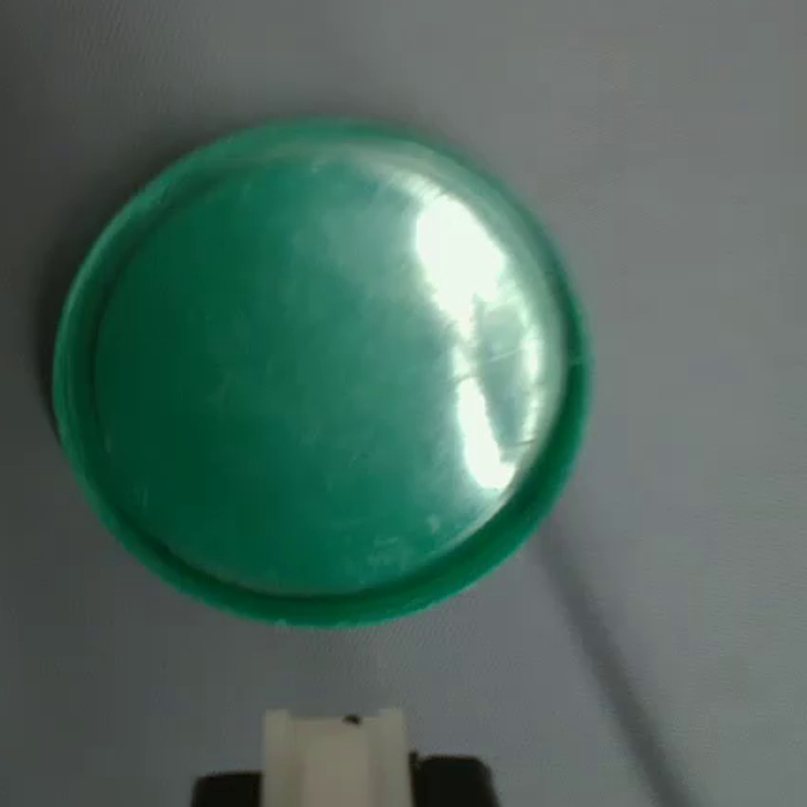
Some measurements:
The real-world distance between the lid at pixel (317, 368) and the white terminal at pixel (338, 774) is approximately 9.4 centimeters.
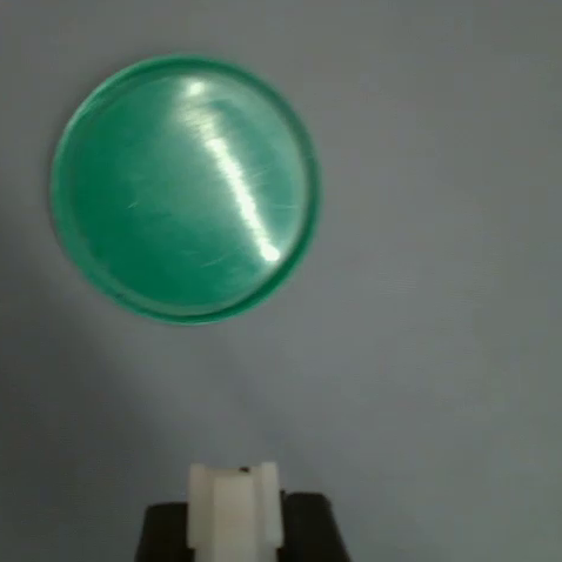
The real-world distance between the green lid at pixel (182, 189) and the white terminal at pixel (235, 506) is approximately 15.0 centimeters.
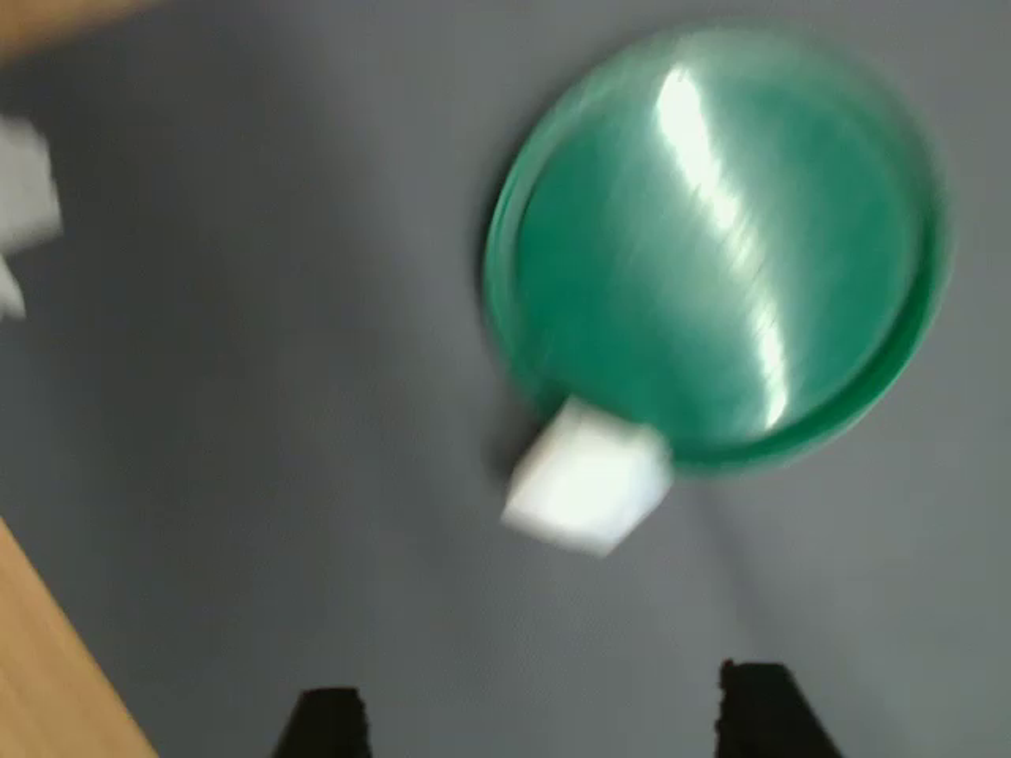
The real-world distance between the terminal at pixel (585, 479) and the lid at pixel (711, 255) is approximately 4.9 centimeters.
